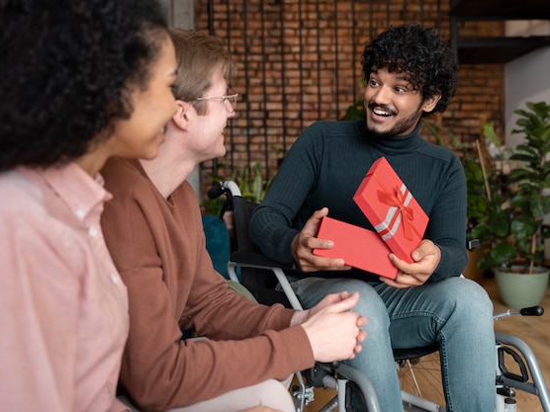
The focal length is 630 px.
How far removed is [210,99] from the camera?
1048mm

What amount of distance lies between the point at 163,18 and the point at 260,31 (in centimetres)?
561

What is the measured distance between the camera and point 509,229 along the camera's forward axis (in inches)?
145

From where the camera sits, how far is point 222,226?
267cm

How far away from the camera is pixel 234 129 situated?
626 centimetres

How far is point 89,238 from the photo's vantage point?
2.30ft

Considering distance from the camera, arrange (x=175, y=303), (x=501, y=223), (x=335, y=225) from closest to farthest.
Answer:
(x=175, y=303), (x=335, y=225), (x=501, y=223)

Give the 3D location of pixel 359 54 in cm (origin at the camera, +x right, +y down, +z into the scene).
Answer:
(82, -148, 616)

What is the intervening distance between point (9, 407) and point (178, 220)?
0.46 m

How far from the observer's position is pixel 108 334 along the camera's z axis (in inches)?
27.4

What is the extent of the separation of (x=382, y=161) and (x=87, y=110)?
31.1 inches

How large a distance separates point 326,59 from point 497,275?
3093 mm

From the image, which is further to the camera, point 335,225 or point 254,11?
point 254,11

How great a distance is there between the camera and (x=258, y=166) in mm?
4182

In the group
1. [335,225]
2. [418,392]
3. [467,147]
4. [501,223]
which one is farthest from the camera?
[467,147]

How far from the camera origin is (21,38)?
1.96 ft

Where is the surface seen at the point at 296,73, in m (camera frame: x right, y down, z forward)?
(0.21, -1.30, 6.19)

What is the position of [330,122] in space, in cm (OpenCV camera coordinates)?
(16, -24, 181)

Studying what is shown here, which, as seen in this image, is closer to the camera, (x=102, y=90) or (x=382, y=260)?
(x=102, y=90)

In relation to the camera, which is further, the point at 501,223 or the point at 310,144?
the point at 501,223

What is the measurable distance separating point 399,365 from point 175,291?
0.89 m

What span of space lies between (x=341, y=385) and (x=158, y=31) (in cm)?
83

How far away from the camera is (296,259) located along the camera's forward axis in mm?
1456
